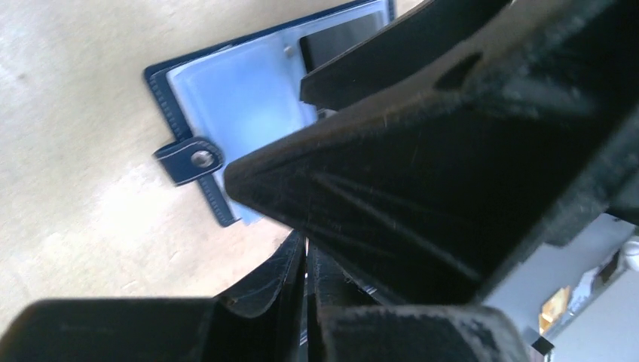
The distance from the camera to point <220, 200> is 202 millimeters.
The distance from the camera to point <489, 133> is 61 millimeters.
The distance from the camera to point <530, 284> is 497 millimeters.
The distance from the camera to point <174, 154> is 172 millimeters.
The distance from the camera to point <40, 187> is 160 millimeters.
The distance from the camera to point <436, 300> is 81 millimeters.
